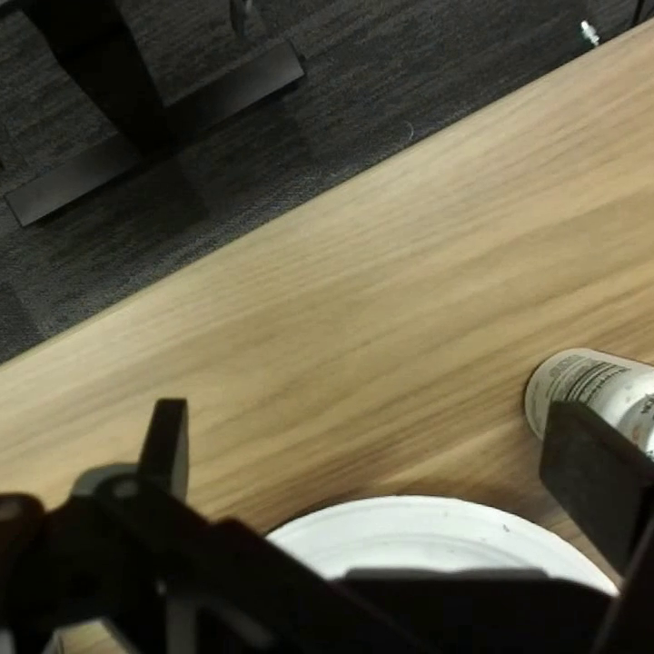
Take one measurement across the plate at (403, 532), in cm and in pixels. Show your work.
Real size ≈ 12.4 cm
Edges: (272, 531), (574, 548)
Size in pixels = √((574 − 272)² + (548 − 531)²) = 302 px
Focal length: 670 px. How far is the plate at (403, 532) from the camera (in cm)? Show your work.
Distance = focal length × real size / size in pixels = 670 × 12.4 / 302 = 27.5 cm
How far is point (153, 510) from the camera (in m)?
0.108
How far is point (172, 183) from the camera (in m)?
1.334
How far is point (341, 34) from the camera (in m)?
1.310
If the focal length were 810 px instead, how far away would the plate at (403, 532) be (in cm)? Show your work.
Distance = focal length × real size / size in pixels = 810 × 12.4 / 302 = 33.3 cm
